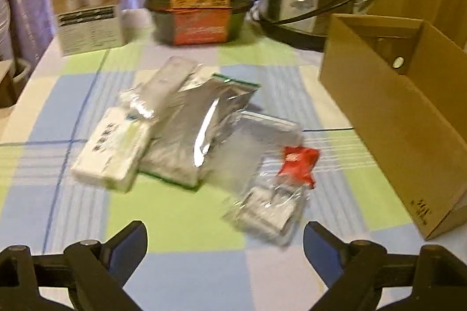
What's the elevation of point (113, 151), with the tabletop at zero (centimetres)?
Relative to the tabletop, the height of point (113, 151) is 2 cm.
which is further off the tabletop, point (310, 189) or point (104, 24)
Of point (310, 189) and point (104, 24), point (104, 24) is higher.
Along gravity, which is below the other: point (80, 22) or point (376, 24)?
The one that's lower is point (80, 22).
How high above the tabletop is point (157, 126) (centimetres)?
Relative to the tabletop, the height of point (157, 126) is 2 cm.
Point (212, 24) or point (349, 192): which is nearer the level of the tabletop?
The one that's lower is point (349, 192).
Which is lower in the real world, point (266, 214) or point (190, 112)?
The one that's lower is point (266, 214).
